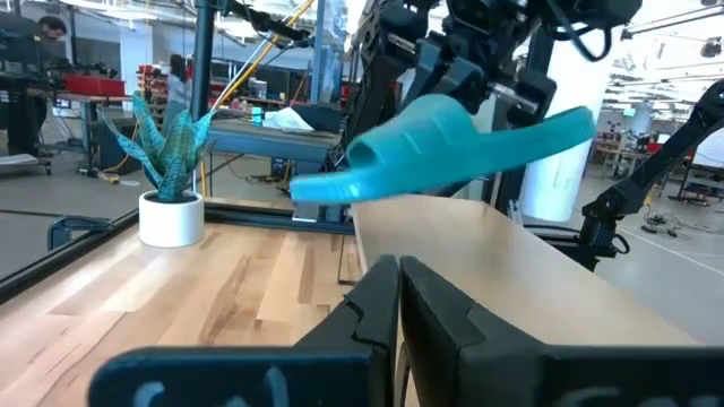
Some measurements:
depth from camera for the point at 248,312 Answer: 37.0 cm
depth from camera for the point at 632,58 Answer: 339.9 cm
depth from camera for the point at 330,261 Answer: 48.9 cm
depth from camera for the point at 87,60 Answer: 334.1 cm
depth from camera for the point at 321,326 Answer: 6.5 cm
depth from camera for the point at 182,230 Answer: 49.5 cm
